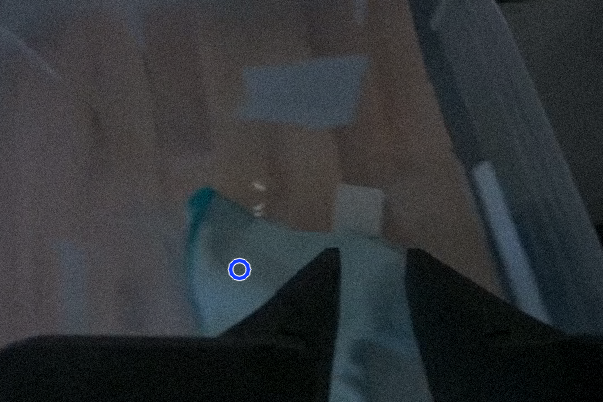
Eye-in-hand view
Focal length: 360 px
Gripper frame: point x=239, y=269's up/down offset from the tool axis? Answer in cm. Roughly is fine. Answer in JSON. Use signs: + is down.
{"down_cm": 6}
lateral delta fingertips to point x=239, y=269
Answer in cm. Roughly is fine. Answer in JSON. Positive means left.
{"left_cm": 8}
